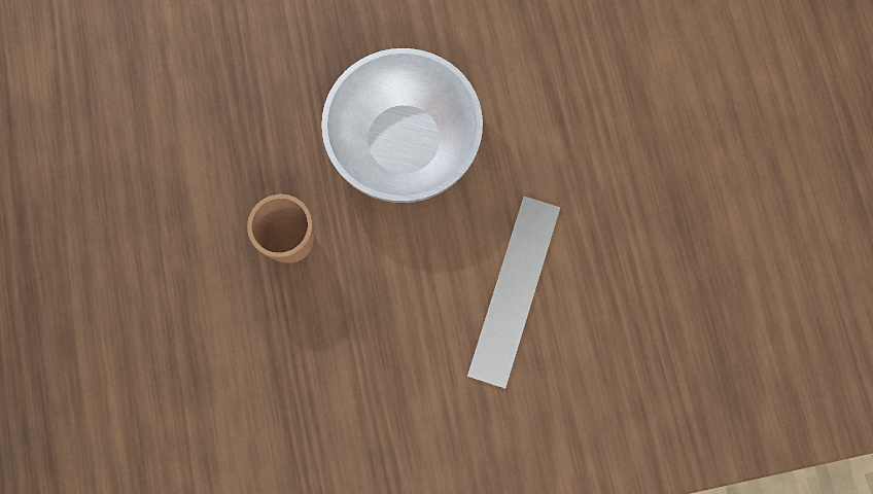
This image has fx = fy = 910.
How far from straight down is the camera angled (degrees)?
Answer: 12
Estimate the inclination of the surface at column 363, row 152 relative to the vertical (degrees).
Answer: 59
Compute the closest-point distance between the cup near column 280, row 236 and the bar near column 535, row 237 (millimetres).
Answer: 161
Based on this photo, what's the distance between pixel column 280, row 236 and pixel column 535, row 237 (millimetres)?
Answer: 222
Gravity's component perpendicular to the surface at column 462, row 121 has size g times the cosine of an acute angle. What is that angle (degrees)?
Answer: 47
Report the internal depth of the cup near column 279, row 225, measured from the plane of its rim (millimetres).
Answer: 46
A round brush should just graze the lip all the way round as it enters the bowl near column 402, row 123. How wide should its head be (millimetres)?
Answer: 127
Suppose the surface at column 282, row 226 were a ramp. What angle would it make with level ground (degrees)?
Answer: 0
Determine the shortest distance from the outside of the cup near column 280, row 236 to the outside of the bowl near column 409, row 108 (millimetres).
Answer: 41
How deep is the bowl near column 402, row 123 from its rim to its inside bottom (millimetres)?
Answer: 41
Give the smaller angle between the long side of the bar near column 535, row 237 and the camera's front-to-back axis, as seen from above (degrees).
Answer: 17
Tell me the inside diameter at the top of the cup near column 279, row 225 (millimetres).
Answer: 46
